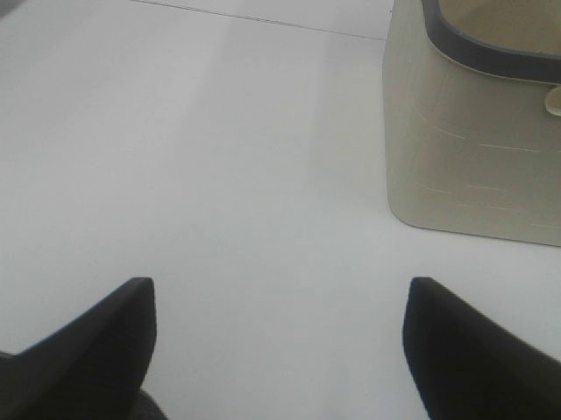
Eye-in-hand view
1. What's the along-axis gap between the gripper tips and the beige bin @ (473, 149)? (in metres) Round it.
0.24 metres
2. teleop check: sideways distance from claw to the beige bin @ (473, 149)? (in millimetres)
Right 159 millimetres
